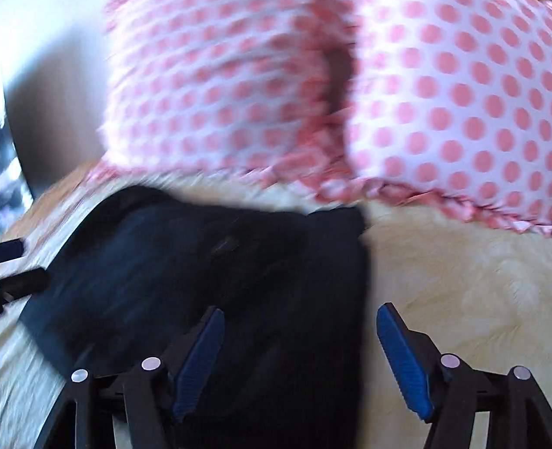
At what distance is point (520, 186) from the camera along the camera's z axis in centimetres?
23.1

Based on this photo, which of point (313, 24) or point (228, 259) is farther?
point (313, 24)

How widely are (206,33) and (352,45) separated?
214 millimetres

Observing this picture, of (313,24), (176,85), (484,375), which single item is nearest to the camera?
(484,375)

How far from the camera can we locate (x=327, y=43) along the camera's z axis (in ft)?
1.105

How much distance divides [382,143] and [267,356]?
281mm

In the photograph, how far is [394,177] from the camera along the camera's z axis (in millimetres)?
312

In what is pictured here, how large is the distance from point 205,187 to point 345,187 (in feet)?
0.628

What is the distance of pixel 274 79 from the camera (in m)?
0.328

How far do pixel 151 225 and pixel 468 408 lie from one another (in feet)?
0.911

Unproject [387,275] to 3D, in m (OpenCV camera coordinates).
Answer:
(0.099, 0.044, 0.221)

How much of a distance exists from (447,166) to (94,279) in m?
0.404

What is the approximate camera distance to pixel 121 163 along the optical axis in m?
0.448

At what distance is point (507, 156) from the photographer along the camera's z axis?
0.225m

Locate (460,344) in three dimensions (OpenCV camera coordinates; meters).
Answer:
(0.140, 0.091, 0.154)

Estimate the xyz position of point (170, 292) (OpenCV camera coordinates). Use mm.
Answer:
(-80, 50, 186)

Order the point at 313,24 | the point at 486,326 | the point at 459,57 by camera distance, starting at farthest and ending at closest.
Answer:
1. the point at 313,24
2. the point at 459,57
3. the point at 486,326

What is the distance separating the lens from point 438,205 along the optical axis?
0.977 ft

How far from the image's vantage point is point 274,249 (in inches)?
8.33

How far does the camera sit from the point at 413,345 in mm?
75

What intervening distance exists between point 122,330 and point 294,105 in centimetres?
32.8

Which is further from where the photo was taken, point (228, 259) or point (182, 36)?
point (182, 36)

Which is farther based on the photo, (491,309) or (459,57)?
(459,57)
